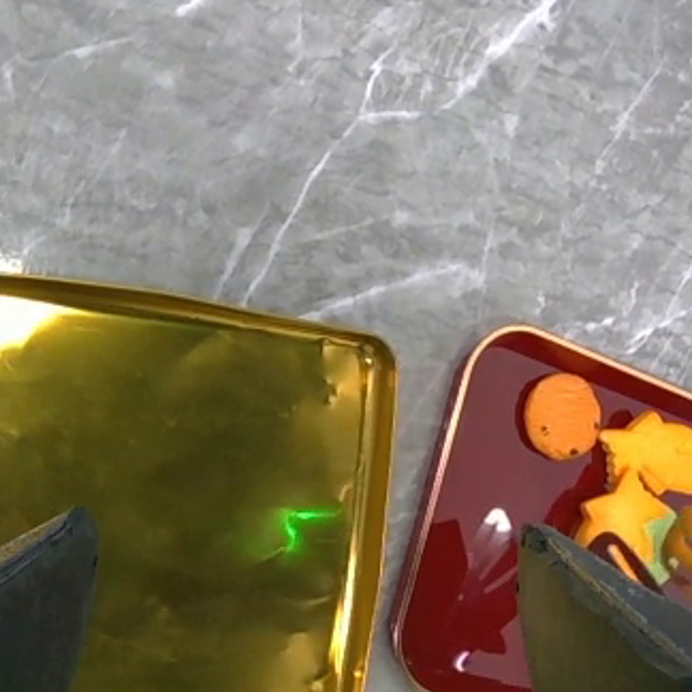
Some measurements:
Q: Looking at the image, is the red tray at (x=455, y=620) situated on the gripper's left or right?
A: Right, I think.
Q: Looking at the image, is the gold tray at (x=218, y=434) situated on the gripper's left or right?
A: Left, I think.
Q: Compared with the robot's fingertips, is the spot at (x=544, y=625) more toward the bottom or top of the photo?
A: The spot at (x=544, y=625) is closer to the bottom edge than the robot's fingertips.
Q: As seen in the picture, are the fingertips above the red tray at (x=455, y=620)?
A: Yes.
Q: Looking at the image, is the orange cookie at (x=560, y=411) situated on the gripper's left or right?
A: Right, I think.
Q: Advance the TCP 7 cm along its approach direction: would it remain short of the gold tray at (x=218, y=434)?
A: yes
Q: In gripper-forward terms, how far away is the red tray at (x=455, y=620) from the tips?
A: I'd say 10 cm.
